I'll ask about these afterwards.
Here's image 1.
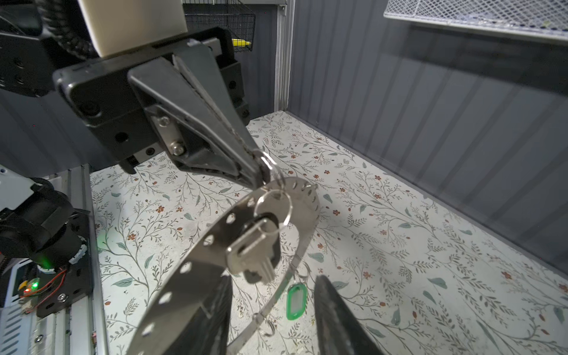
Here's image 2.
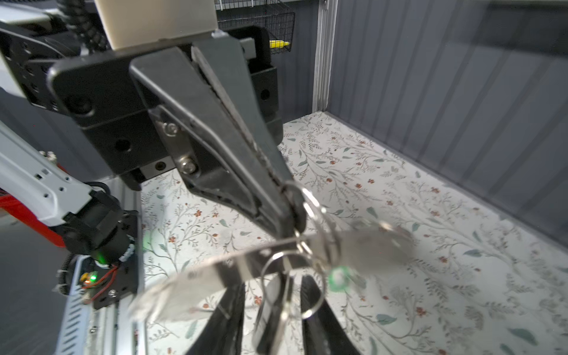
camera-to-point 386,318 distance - 31.5 centimetres
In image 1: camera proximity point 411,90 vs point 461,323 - point 461,323
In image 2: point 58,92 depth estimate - 7.2 centimetres
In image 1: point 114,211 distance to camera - 47.2 centimetres
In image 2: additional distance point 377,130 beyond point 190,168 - 58.8 centimetres
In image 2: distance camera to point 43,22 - 17.5 centimetres
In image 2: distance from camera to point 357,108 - 72.7 centimetres
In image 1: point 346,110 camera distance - 68.9 centimetres
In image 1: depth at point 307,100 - 81.5 centimetres
